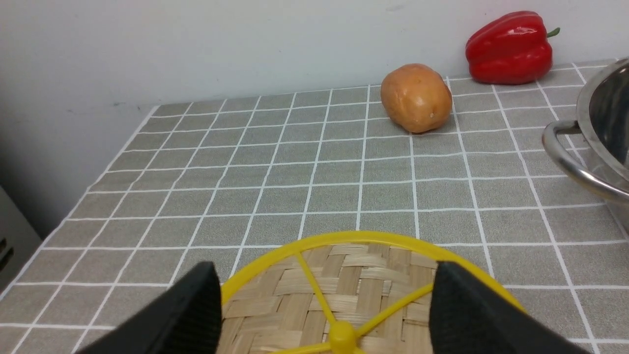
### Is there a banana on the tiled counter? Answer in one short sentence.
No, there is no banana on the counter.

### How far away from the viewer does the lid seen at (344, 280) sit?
Approximately 28 cm.

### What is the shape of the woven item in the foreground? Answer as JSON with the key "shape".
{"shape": "round"}

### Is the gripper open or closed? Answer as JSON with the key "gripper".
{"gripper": "open"}

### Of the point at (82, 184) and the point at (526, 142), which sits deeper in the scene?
My answer is the point at (82, 184).

